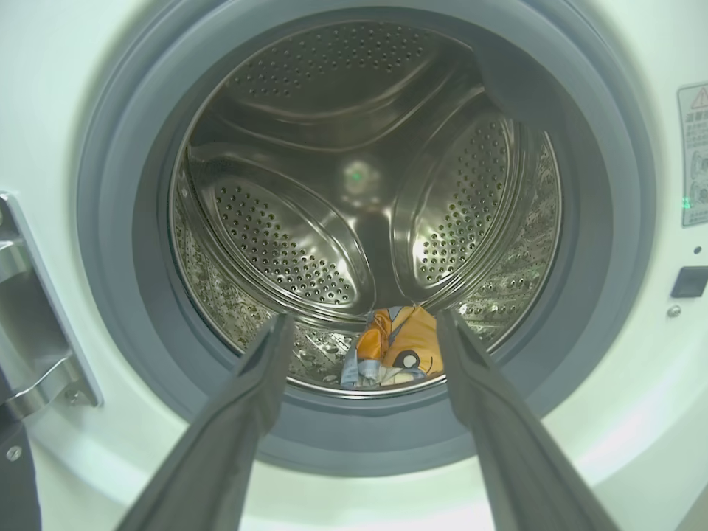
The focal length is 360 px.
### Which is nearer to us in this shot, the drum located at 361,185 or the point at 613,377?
point at 613,377

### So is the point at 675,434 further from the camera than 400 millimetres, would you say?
no

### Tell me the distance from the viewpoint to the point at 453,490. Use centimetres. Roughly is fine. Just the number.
30

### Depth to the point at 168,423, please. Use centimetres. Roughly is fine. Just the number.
25

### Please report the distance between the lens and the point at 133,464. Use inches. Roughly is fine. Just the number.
10

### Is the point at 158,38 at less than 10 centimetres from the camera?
no

